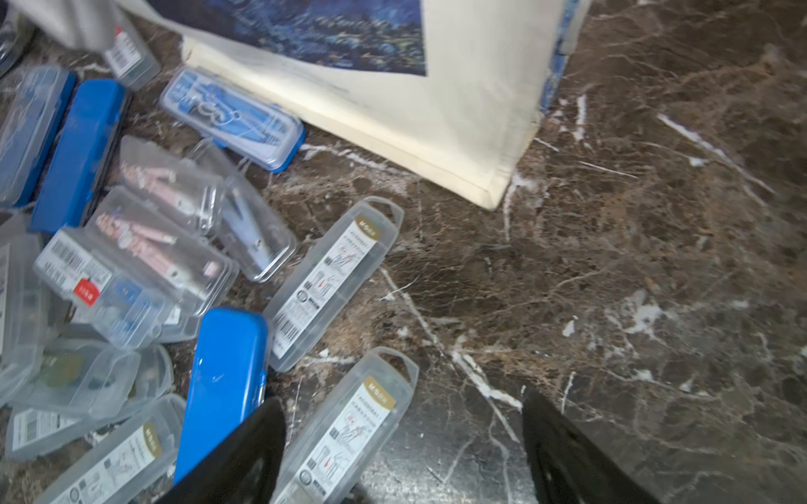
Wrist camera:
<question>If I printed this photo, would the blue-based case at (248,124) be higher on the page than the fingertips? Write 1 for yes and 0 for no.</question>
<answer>1</answer>
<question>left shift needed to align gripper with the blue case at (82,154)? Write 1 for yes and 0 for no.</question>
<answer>1</answer>
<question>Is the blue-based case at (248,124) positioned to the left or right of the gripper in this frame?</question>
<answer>left</answer>
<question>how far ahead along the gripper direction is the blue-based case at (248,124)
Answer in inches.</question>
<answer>8.2 in</answer>
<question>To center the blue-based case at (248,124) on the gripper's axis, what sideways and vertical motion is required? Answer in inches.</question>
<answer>5.5 in left and 2.7 in up</answer>
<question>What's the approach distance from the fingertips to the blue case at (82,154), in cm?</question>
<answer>22.2 cm</answer>
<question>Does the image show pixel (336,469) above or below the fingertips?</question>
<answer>below</answer>
